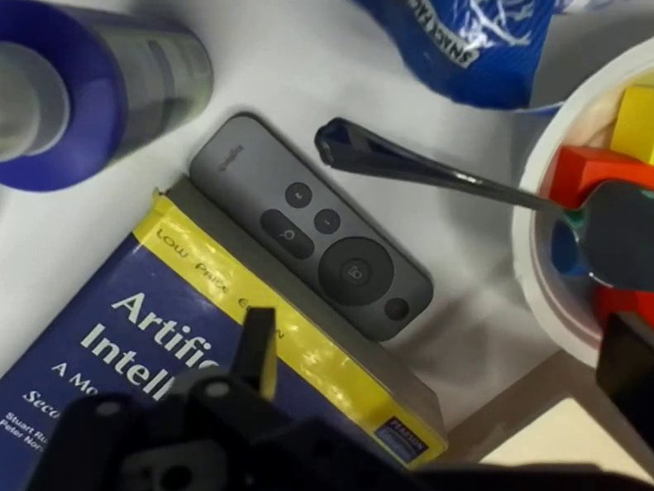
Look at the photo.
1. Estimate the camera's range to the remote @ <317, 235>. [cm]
Roughly 30.6 cm from the viewpoint.
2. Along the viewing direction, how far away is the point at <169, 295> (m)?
About 0.277 m.
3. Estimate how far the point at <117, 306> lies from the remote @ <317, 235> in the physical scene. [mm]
Just about 102 mm.
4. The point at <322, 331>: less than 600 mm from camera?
yes
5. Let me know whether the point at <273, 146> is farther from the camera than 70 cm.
no
